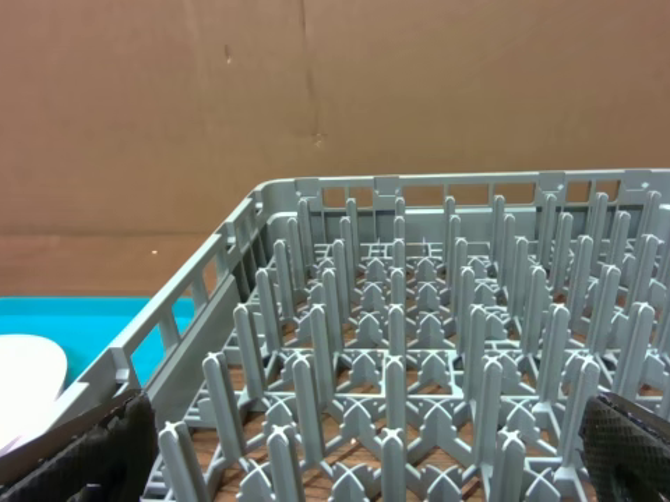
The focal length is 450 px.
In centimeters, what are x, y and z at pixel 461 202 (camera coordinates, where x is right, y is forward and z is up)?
(16.1, 56.2, 6.1)

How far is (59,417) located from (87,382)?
2.4 centimetres

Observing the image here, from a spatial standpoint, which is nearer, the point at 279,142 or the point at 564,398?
the point at 564,398

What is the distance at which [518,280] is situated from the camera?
0.400 meters

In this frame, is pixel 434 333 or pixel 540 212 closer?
pixel 434 333

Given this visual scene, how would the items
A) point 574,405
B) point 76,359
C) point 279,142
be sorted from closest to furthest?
point 574,405, point 76,359, point 279,142

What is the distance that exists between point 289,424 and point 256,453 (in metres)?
0.027

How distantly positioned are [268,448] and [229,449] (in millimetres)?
94

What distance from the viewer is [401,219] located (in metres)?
0.517

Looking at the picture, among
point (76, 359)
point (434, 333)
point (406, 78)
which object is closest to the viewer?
point (434, 333)

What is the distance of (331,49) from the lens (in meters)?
0.542

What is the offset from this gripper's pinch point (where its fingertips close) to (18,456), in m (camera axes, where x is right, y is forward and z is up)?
(-0.052, -0.027, 0.005)

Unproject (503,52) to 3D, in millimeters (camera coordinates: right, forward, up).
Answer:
(195, 508, 231)

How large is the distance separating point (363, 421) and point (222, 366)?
104mm

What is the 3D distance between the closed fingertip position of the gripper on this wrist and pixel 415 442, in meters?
0.221

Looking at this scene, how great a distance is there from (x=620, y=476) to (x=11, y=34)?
77.5cm

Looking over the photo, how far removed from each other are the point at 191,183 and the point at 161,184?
4.7 cm

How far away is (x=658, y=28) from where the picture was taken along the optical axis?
0.469 metres

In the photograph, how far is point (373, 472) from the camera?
27.2 cm

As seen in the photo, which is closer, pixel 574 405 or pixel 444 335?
pixel 574 405

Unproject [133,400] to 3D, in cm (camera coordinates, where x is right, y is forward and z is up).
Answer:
(-3.9, 9.0, -2.9)

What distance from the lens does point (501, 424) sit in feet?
0.977

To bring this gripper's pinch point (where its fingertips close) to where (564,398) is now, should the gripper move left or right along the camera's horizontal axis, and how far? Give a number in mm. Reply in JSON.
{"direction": "right", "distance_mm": 155}

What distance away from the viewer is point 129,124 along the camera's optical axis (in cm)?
63.1

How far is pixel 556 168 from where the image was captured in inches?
21.60

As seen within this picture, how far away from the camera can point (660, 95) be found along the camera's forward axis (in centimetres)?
49.4

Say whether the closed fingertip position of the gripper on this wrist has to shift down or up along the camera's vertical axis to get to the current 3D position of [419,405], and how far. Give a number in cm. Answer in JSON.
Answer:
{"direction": "down", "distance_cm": 7.3}
